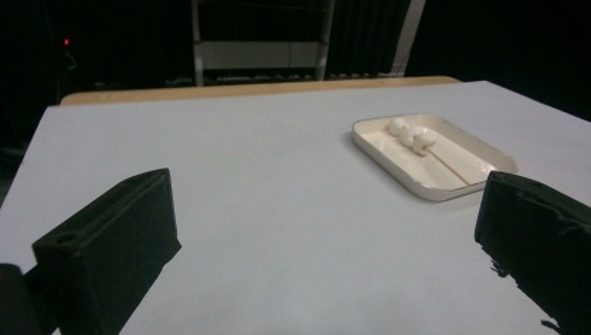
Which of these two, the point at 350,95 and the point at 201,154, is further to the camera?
the point at 350,95

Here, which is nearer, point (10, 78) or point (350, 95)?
point (350, 95)

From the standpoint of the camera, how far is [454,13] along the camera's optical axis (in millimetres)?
1362

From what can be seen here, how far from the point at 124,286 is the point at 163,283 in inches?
5.87

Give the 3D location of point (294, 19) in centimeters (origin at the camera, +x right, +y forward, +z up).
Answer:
(-0.8, 183.0, 88.2)

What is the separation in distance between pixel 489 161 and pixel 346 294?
27.2 cm

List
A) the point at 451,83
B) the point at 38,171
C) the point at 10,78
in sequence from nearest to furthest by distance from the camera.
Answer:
the point at 38,171 → the point at 451,83 → the point at 10,78

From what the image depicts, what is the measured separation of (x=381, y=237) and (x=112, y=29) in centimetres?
176.1

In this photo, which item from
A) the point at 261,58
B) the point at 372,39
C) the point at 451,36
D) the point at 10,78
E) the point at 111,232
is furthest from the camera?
the point at 372,39

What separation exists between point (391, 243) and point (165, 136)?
0.872 feet

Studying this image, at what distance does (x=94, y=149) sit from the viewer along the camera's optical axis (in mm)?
314

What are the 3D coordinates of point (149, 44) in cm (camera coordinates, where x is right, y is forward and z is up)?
(-75.2, 158.1, 63.2)

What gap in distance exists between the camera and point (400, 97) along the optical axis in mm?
534

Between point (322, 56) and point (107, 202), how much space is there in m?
1.922

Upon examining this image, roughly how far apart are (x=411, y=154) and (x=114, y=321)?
35.8 cm

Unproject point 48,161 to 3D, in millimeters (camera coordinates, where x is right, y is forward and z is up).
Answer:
(-235, 291, 6)

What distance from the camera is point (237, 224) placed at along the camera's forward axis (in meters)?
0.248

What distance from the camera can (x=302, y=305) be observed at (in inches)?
7.70

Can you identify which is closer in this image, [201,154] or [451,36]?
[201,154]

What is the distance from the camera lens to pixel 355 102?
493 mm

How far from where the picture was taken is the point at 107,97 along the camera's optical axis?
466mm

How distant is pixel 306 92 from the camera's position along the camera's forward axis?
50.7 centimetres

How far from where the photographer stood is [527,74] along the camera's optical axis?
1.048 m
